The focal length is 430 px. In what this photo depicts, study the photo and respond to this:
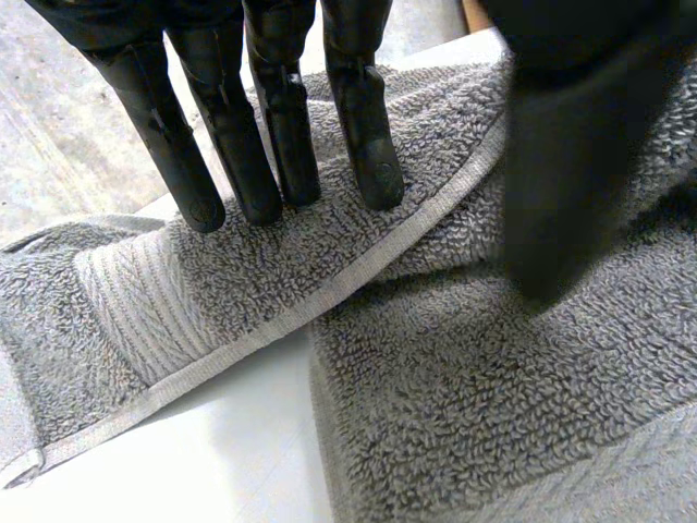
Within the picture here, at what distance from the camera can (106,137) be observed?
579 mm

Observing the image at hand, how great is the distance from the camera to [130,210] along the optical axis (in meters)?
0.604

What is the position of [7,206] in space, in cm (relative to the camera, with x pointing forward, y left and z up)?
(50.2, 40.6, 7.0)

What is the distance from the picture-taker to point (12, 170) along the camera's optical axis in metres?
0.505

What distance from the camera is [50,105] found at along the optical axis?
0.532m

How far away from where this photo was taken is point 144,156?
61.6 cm

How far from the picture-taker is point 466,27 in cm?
129.2

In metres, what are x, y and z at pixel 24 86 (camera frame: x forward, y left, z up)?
(0.512, 0.393, 0.216)

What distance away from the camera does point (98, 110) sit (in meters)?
0.571

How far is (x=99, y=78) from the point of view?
571 millimetres

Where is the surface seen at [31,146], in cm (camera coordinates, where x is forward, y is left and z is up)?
(51.8, 39.0, 14.5)

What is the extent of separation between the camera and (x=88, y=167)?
56.4 centimetres
